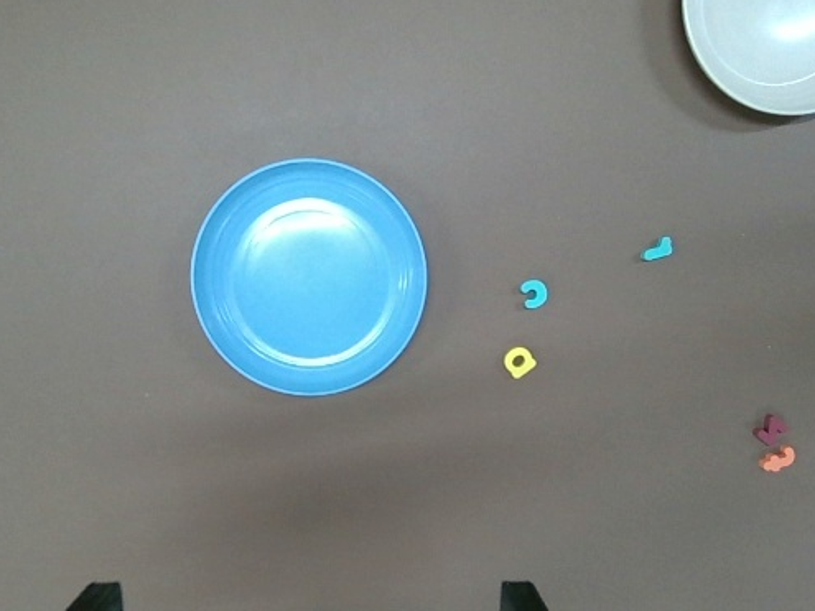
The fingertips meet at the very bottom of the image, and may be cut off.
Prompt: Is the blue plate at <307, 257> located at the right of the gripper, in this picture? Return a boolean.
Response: False

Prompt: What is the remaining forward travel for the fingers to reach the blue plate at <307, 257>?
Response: ~39.6 centimeters

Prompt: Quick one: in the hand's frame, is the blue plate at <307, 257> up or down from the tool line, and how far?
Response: Up by 11.1 centimeters

